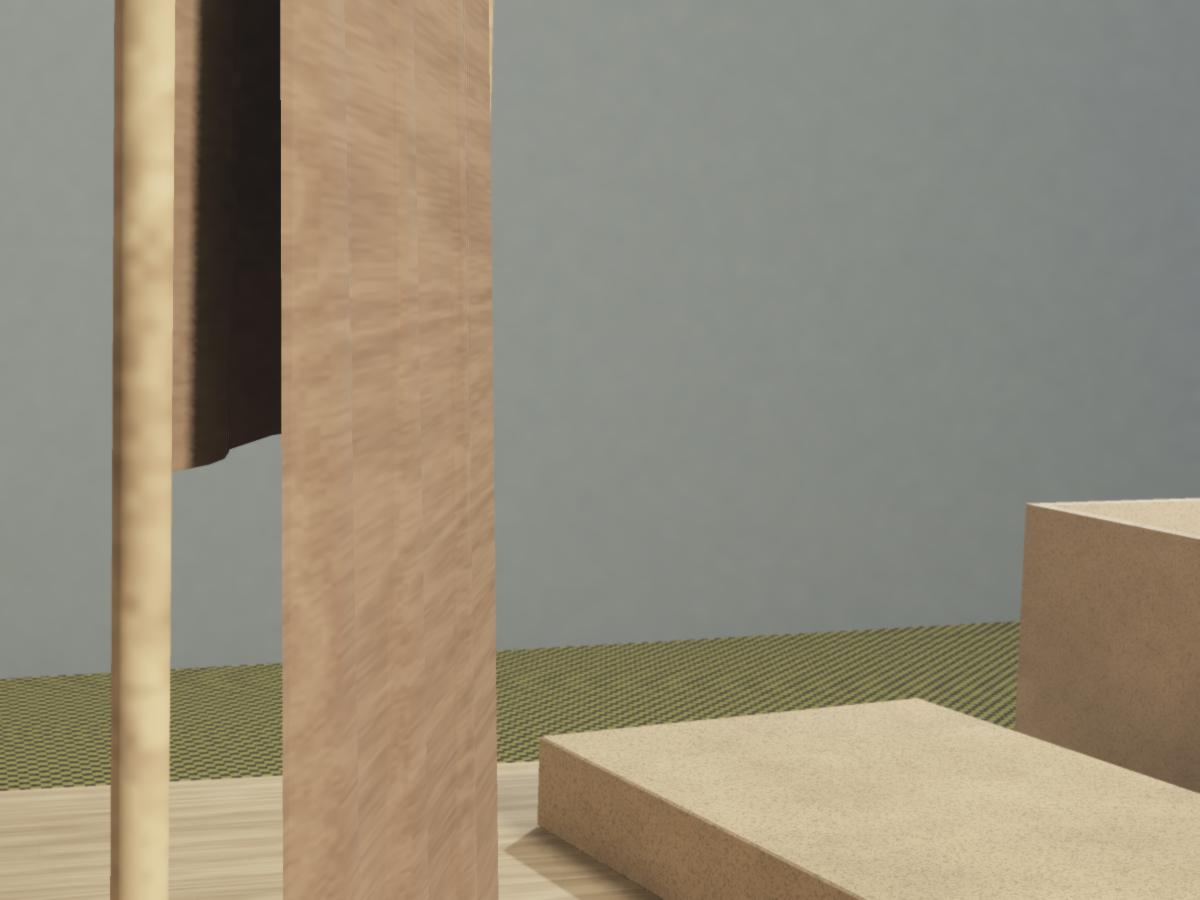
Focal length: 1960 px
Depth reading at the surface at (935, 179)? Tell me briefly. 4.49 m from the camera.
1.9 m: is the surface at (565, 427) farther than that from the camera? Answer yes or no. Yes.
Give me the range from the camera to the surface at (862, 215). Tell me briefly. 4.42 m from the camera.
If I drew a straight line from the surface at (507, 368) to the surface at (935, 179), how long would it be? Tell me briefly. My estimate is 1.13 m.
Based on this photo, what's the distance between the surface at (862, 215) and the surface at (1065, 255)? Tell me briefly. I'd say 0.57 m.
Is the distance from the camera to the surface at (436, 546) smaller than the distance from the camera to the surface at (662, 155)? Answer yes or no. Yes.
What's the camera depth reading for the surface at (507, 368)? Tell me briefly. 4.12 m from the camera.
